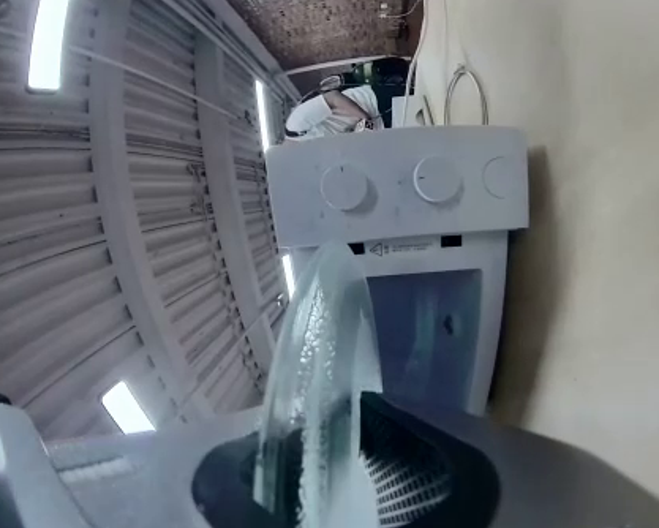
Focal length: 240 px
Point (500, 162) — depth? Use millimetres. Point (500, 162) sits about 169 millimetres away.
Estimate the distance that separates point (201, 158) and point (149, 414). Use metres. About 2.746 metres apart.
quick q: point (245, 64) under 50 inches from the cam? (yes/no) No
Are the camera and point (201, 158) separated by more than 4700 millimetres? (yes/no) No
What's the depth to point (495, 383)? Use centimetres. The depth is 27.6 centimetres.
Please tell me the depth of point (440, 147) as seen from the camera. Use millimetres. Point (440, 147) sits about 172 millimetres away.
